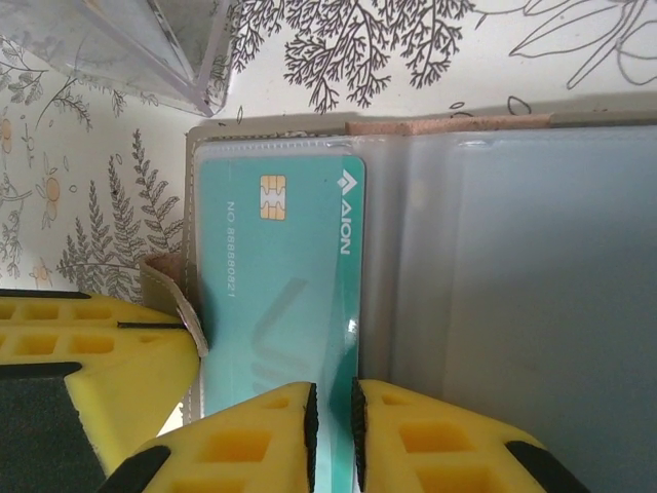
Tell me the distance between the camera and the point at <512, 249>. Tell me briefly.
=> The camera is 2.9 inches from the point at <512, 249>.
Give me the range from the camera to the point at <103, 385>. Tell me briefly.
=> Somewhere near 3.7 inches.
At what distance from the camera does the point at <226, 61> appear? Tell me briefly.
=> Around 4.6 inches.
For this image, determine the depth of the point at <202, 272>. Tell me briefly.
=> Close to 4.7 inches.
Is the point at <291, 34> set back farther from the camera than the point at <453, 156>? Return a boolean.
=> true
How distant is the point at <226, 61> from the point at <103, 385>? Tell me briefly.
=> ~3.7 inches
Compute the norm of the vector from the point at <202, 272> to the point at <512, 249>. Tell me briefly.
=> About 3.4 inches.
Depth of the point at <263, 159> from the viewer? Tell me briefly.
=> Maybe 4.0 inches.
